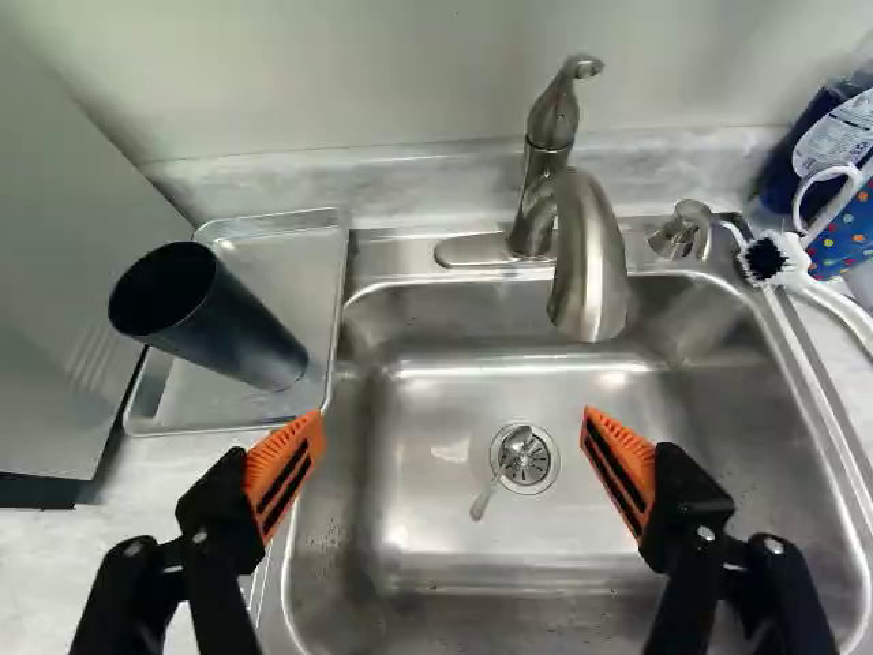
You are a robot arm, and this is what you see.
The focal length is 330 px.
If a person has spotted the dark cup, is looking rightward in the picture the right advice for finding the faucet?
yes
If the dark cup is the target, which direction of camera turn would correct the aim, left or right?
left
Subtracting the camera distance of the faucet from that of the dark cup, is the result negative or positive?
positive
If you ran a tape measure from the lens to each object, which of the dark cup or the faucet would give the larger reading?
the dark cup
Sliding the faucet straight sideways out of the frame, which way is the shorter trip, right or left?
right
